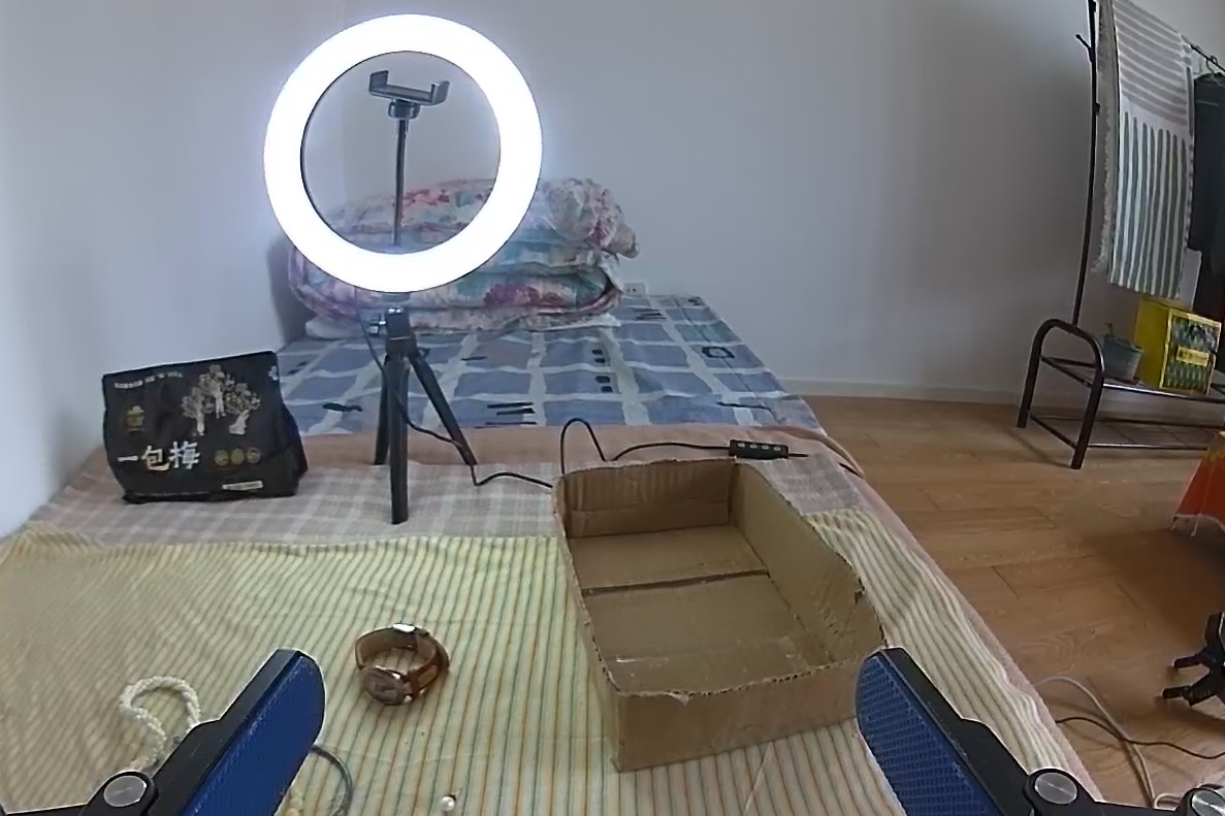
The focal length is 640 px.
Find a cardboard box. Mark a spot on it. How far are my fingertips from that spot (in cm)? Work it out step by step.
Where the fingertips would meet: pixel (595, 645), depth ≈ 12.9 cm
Cardboard box: pixel (732, 628), depth ≈ 42.9 cm
Forward = object depth − fingertip depth = 42.9 − 12.9 = 30.0 cm
Right of the fingertips ≈ 9.9 cm
Down from the fingertips ≈ 7.5 cm
Distance = √(forward² + right² + down²) = √(30.0² + 9.9² + 7.5²) = 32.5 cm
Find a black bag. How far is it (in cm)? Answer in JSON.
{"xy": [203, 428], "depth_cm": 58.5}
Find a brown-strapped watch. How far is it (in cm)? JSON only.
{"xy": [387, 684], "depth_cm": 36.5}
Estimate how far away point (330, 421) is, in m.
0.84
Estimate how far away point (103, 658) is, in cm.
36.6
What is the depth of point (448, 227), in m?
1.19
